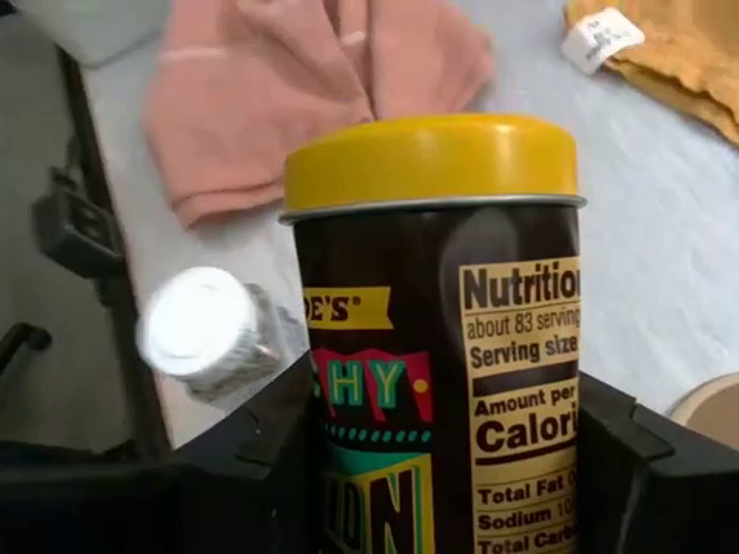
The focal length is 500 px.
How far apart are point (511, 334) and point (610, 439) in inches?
0.76

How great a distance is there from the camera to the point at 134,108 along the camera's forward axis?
439mm

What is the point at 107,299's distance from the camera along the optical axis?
348mm

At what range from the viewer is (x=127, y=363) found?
1.063 feet

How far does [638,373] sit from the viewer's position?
24.2 centimetres

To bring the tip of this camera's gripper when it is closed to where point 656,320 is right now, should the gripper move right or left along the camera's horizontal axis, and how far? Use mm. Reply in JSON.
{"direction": "right", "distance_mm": 134}

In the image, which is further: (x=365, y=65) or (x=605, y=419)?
(x=365, y=65)

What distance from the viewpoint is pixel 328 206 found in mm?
67

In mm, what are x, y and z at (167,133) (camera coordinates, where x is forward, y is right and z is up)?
(360, -145, 103)

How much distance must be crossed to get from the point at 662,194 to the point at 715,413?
18.4 cm

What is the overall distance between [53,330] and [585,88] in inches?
61.40

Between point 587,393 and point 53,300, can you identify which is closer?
point 587,393

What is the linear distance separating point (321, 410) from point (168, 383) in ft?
0.868

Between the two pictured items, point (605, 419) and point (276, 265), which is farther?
point (276, 265)

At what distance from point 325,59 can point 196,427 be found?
0.251 metres

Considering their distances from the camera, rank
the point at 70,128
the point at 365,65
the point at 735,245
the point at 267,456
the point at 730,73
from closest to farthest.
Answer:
1. the point at 267,456
2. the point at 735,245
3. the point at 730,73
4. the point at 365,65
5. the point at 70,128

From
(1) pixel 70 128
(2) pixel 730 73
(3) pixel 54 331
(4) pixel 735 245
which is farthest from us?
(3) pixel 54 331

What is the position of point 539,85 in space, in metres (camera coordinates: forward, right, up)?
(0.333, 0.115, 0.129)

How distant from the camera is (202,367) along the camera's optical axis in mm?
182

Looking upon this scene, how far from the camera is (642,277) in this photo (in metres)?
0.261

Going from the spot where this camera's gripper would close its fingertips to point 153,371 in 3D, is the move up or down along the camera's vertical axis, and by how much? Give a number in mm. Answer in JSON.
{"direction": "down", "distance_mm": 41}

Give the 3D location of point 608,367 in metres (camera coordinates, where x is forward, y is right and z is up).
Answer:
(0.246, 0.120, -0.045)

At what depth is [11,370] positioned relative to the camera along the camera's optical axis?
1.420 m

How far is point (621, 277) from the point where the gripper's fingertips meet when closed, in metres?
0.199

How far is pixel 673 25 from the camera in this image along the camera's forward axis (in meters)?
0.318

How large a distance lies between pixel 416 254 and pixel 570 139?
0.029m

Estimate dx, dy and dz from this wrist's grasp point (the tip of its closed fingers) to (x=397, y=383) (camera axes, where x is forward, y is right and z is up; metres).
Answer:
(-0.043, -0.010, 0.005)
